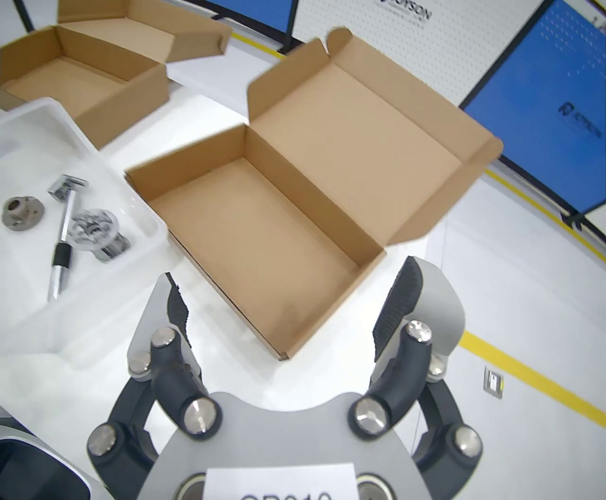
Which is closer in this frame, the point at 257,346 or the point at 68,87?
the point at 257,346

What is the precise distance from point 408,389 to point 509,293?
1.488 meters

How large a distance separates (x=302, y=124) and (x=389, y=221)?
21.0cm

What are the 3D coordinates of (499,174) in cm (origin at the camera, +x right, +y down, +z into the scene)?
(144.9, -51.5, 155.5)

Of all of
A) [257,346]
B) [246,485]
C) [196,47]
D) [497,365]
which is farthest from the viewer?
[497,365]

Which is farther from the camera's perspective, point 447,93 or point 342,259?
point 447,93

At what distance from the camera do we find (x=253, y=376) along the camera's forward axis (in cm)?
26.8

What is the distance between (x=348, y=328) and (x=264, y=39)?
2.040 meters

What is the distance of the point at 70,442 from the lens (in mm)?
196

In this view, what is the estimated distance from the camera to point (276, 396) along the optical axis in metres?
0.264

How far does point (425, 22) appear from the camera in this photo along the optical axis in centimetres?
110.4

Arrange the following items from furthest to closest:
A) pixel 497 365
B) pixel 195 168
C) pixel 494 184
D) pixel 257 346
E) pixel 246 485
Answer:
1. pixel 494 184
2. pixel 497 365
3. pixel 195 168
4. pixel 257 346
5. pixel 246 485

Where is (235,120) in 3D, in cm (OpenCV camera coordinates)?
(-13.6, -26.0, 46.1)

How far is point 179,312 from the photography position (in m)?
0.099

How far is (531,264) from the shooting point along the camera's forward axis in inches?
48.64

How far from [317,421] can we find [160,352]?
55 millimetres

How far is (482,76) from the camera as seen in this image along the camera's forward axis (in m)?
1.174

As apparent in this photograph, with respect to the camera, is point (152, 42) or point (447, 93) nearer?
point (152, 42)

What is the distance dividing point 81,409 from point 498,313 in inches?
57.10

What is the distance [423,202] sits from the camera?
13.08 inches

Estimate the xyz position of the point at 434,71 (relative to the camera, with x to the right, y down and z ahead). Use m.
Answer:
(0.808, -1.044, 1.267)

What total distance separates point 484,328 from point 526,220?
37.32 inches

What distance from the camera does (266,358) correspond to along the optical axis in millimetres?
280
